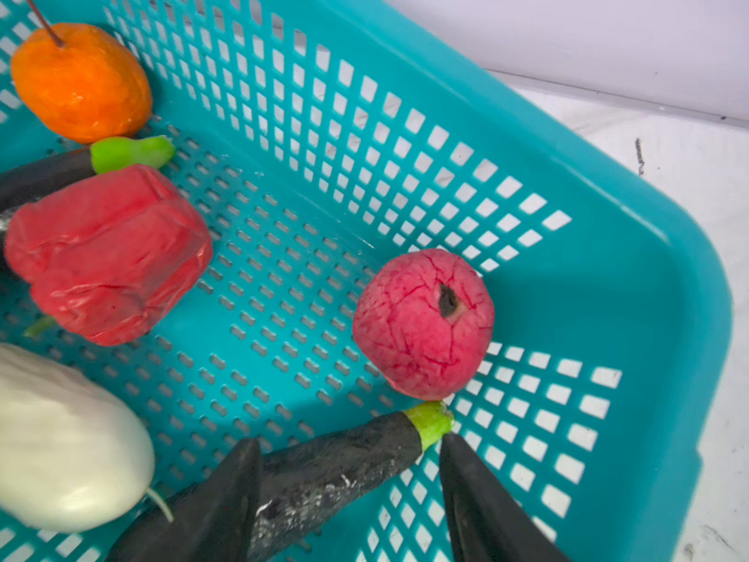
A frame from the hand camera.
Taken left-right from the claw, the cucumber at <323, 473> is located one centimetre left.
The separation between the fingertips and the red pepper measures twelve centimetres.
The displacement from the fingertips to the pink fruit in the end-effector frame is three centimetres right, one centimetre up and five centimetres forward.
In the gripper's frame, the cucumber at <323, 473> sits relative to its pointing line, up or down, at six centimetres down.
